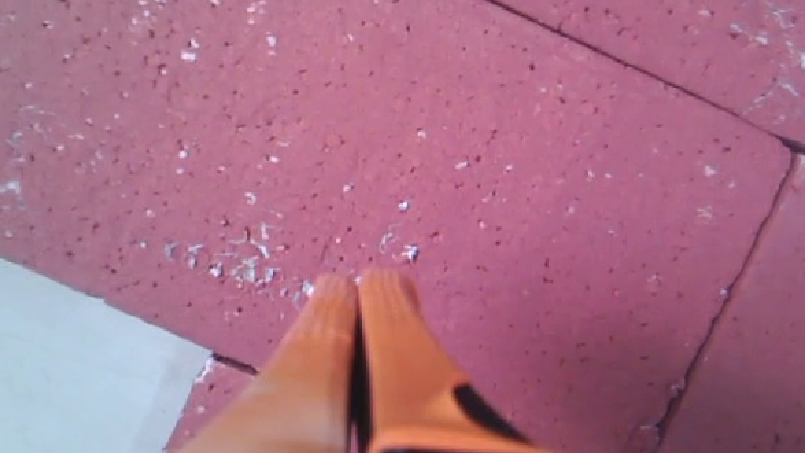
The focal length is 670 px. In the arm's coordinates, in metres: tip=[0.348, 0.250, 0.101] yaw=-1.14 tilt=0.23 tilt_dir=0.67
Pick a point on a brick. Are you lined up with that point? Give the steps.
Brick: pixel (191, 83)
Spot straight below the gripper: (372, 226)
Error right in the image ≈ -0.050 m
Error up in the image ≈ 0.039 m
Image right, in the arm's axes = (cos(yaw), sin(yaw)) = (cos(-1.14), sin(-1.14)) = (0.418, -0.909)
Image up, in the arm's axes = (-sin(yaw), cos(yaw)) = (0.909, 0.418)
Move = error right * image right + error up * image up = -0.050 * (0.418, -0.909) + 0.039 * (0.909, 0.418) = (0.015, 0.062) m
Target = tip + move = (0.348, 0.250) + (0.015, 0.062) = (0.363, 0.312) m
Length of the move = sqrt(0.015^2 + 0.062^2) = 0.064 m
Lined up (within 0.02 m)? 0.064 >= 0.02, so no
